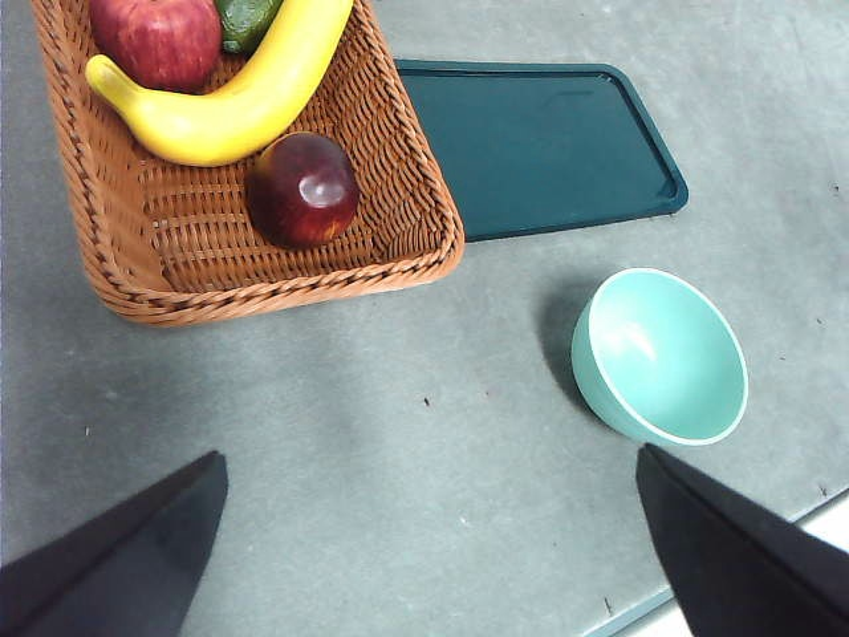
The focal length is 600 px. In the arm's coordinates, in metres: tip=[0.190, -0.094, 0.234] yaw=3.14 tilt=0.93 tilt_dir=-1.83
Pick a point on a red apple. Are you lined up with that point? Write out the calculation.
Red apple: at (157, 37)
Where the gripper would land if it went straight down: (298, 590)
Offset right in the picture ≈ -0.114 m
Offset up in the picture ≈ 0.260 m
Picture right, in the arm's axes = (cos(yaw), sin(yaw)) = (cos(3.14), sin(3.14)) = (-1.000, 0.002)
Picture up, in the arm's axes = (-sin(yaw), cos(yaw)) = (-0.002, -1.000)
Move = offset right × picture right + offset up × picture up = -0.114 × (-1.000, 0.002) + 0.260 × (-0.002, -1.000) = (0.113, -0.260) m
New position = tip + move = (0.190, -0.094) + (0.113, -0.260) = (0.303, -0.354) m
Length of the move = √(0.113² + (-0.260)²) = 0.283 m
Lined up (within 0.02 m)? 0.283 ≥ 0.02, so no
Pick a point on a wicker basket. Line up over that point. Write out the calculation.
Wicker basket: at (121, 251)
Where the gripper would land if it went straight down: (298, 590)
Offset right in the picture ≈ -0.106 m
Offset up in the picture ≈ 0.137 m
Picture right, in the arm's axes = (cos(yaw), sin(yaw)) = (cos(3.14), sin(3.14)) = (-1.000, 0.002)
Picture up, in the arm's axes = (-sin(yaw), cos(yaw)) = (-0.002, -1.000)
Move = offset right × picture right + offset up × picture up = -0.106 × (-1.000, 0.002) + 0.137 × (-0.002, -1.000) = (0.106, -0.137) m
New position = tip + move = (0.190, -0.094) + (0.106, -0.137) = (0.296, -0.231) m
Length of the move = √(0.106² + (-0.137)²) = 0.173 m
Lined up to begin with (within 0.02 m)? 0.173 ≥ 0.02, so no
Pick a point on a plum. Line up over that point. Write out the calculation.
Plum: at (301, 187)
Where the gripper would land if it went straight down: (298, 590)
Offset right in the picture ≈ -0.028 m
Offset up in the picture ≈ 0.188 m
Picture right, in the arm's axes = (cos(yaw), sin(yaw)) = (cos(3.14), sin(3.14)) = (-1.000, 0.002)
Picture up, in the arm's axes = (-sin(yaw), cos(yaw)) = (-0.002, -1.000)
Move = offset right × picture right + offset up × picture up = -0.028 × (-1.000, 0.002) + 0.188 × (-0.002, -1.000) = (0.028, -0.188) m
New position = tip + move = (0.190, -0.094) + (0.028, -0.188) = (0.218, -0.282) m
Length of the move = √(0.028² + (-0.188)²) = 0.190 m
Lined up to begin with (within 0.02 m)? 0.190 ≥ 0.02, so no
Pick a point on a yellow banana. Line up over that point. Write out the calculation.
Yellow banana: at (227, 101)
Where the gripper would land if it went straight down: (298, 590)
Offset right in the picture ≈ -0.075 m
Offset up in the picture ≈ 0.245 m
Picture right, in the arm's axes = (cos(yaw), sin(yaw)) = (cos(3.14), sin(3.14)) = (-1.000, 0.002)
Picture up, in the arm's axes = (-sin(yaw), cos(yaw)) = (-0.002, -1.000)
Move = offset right × picture right + offset up × picture up = -0.075 × (-1.000, 0.002) + 0.245 × (-0.002, -1.000) = (0.075, -0.245) m
New position = tip + move = (0.190, -0.094) + (0.075, -0.245) = (0.265, -0.339) m
Length of the move = √(0.075² + (-0.245)²) = 0.256 m
Lined up to begin with (within 0.02 m)? 0.256 ≥ 0.02, so no
